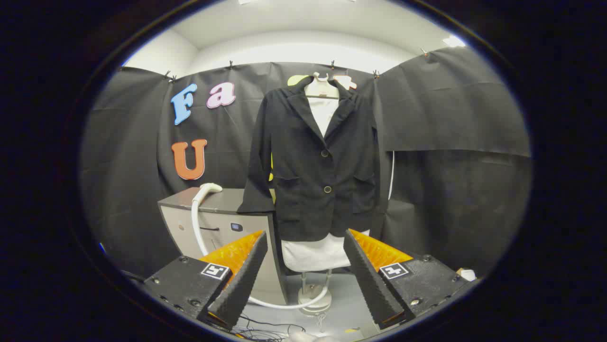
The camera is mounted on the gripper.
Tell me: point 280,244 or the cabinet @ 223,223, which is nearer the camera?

the cabinet @ 223,223

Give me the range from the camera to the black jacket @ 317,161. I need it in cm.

46.9 cm

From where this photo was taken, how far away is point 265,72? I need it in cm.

75.5 cm

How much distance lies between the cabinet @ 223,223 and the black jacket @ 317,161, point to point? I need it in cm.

39.7 cm

